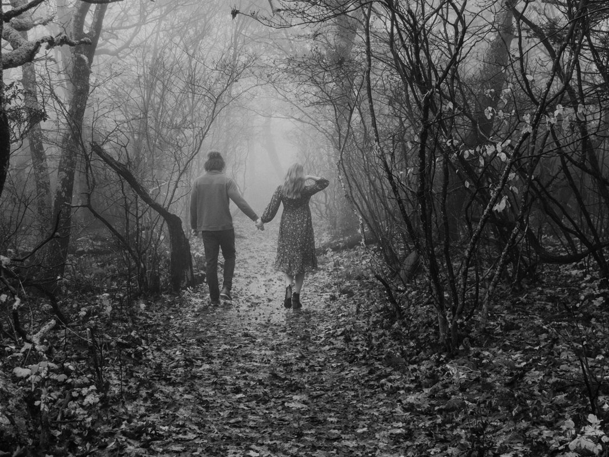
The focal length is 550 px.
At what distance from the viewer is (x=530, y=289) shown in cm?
719

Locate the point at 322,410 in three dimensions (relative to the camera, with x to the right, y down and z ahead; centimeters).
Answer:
(15, 155, 473)

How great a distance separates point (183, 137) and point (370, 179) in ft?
24.9

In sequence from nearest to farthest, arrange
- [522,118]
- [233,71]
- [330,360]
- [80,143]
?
1. [522,118]
2. [330,360]
3. [80,143]
4. [233,71]

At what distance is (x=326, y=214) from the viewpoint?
19433 mm

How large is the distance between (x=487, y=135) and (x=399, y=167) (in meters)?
2.37

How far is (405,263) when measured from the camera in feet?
28.5

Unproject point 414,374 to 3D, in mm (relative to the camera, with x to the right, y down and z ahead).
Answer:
(1007, 1348, 5155)

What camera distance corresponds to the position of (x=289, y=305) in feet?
29.0

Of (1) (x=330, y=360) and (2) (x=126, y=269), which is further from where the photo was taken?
(2) (x=126, y=269)

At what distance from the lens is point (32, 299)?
24.8 feet

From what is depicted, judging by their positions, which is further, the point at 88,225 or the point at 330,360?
the point at 88,225

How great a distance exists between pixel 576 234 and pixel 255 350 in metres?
3.86

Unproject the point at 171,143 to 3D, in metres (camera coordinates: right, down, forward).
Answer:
(-2.95, -1.89, 11.92)

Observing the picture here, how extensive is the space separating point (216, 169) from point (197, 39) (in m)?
7.41

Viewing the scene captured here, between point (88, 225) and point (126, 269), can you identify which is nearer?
point (126, 269)

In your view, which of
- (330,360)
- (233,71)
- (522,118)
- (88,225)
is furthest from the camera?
(88,225)

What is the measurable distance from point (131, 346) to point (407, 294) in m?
3.64

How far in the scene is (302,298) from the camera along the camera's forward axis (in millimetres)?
9866

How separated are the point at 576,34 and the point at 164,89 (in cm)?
908

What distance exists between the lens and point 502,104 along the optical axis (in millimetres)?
8882

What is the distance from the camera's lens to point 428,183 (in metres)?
6.61

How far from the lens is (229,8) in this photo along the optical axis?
57.6 ft
